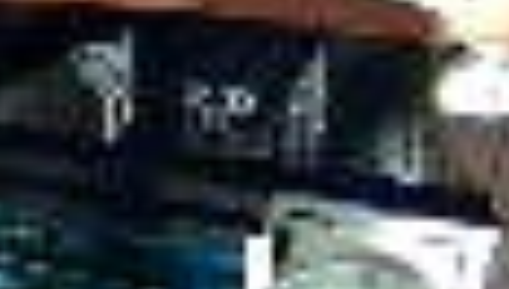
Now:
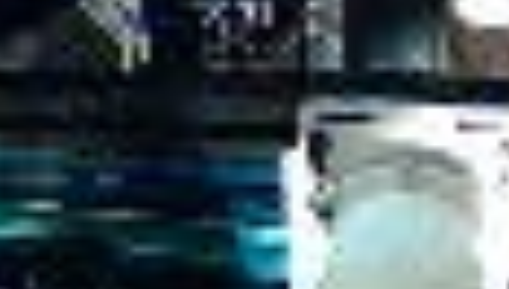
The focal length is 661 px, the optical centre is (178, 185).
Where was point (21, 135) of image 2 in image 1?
out of view
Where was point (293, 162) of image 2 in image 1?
[257, 250]
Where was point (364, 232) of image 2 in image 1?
out of view
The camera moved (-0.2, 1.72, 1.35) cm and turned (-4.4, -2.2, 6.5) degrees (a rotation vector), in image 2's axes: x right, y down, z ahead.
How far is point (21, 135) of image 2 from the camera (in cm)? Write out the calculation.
Match in image 1: out of view, so can't triangulate
Depth ~ 46.6 cm
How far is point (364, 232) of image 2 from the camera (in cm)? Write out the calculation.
Match in image 1: out of view, so can't triangulate
Depth ~ 33.5 cm
